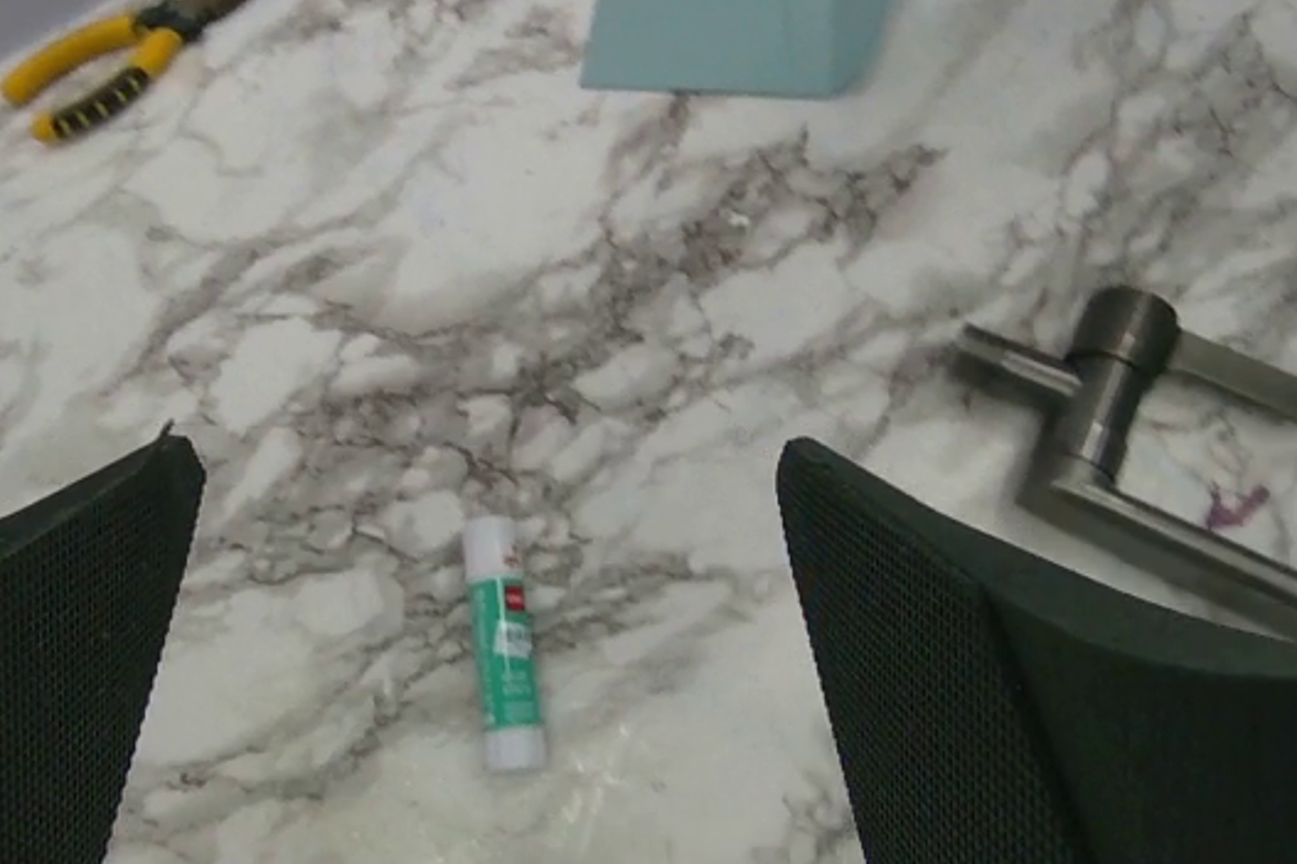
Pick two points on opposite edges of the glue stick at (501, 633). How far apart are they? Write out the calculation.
True size ≈ 8.1 cm
Endpoints: (489, 517), (517, 769)
Apparent size = sqrt((517 - 489)^2 + (769 - 517)^2) = 254 px
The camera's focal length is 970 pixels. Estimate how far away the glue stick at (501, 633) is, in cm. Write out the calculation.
Distance = focal length * true size / apparent size = 970 * 8.1 / 254 = 30.9 cm
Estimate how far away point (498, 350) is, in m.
0.386
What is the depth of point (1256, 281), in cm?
35.6
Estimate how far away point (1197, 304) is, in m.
0.355
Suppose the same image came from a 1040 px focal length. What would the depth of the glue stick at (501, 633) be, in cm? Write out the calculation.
Distance = focal length * true size / apparent size = 1040 * 8.1 / 254 = 33.2 cm
